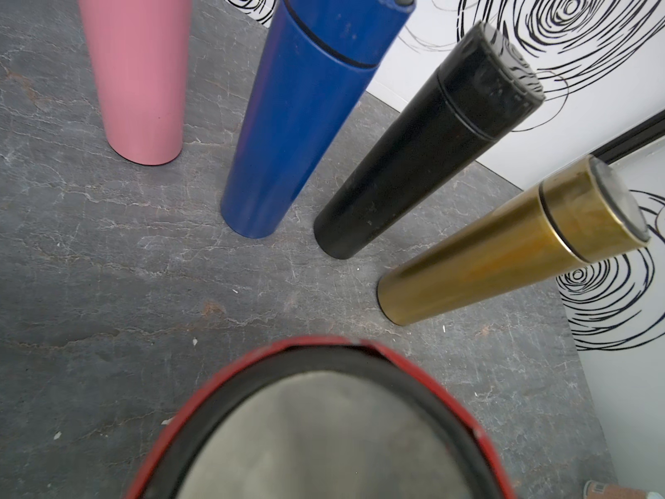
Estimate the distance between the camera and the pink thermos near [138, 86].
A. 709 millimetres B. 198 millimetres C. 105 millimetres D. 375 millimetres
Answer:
B
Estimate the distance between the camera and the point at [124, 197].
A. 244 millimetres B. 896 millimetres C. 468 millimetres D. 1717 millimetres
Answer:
A
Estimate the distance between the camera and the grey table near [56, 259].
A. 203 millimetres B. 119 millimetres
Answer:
A
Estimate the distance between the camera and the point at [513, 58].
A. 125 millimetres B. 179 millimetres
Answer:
B
